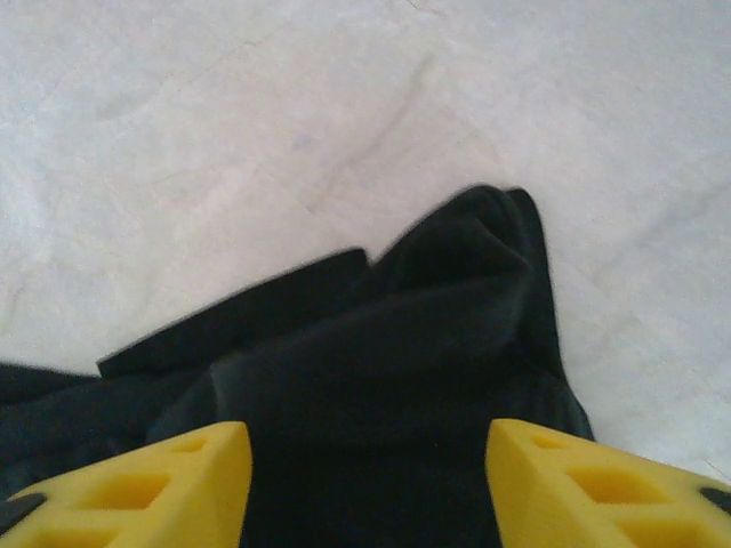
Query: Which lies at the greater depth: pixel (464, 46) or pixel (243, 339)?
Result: pixel (243, 339)
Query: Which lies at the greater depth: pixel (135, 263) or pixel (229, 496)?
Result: pixel (135, 263)
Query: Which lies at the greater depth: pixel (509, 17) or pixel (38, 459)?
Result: pixel (38, 459)
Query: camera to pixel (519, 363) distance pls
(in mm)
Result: ~185 mm
